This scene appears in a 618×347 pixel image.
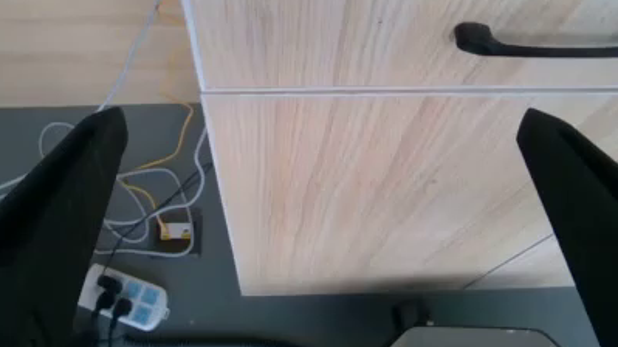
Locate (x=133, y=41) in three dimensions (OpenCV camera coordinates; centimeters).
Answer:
(-33.2, -25.2, 96.0)

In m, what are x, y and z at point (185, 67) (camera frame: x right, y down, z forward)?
(-0.257, -0.221, 1.056)

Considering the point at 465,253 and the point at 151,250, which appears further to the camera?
the point at 151,250

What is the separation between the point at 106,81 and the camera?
106.7 cm

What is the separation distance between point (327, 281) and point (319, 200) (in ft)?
1.285

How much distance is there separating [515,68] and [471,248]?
18.43 inches

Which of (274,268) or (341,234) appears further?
(274,268)

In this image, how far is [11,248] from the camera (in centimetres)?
8.5

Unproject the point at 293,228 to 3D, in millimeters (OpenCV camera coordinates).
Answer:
(-19, 66, 641)

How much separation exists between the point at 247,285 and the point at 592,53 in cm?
71.2

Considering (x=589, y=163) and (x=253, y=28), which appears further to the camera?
(x=253, y=28)

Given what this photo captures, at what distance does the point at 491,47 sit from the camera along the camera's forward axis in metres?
0.310

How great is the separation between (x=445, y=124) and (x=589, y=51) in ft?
0.415

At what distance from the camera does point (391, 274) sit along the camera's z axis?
0.910 meters

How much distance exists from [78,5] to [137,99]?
0.970ft

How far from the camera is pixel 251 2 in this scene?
0.275 m

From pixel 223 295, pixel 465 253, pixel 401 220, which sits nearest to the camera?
pixel 401 220

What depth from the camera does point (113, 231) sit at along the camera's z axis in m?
1.054

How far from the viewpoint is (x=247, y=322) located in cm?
102.2

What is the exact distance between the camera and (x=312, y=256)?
2.507ft

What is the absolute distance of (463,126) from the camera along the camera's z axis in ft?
1.404

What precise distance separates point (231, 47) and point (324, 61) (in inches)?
2.41

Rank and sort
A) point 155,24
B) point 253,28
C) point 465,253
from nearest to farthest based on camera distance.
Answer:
point 253,28 < point 465,253 < point 155,24
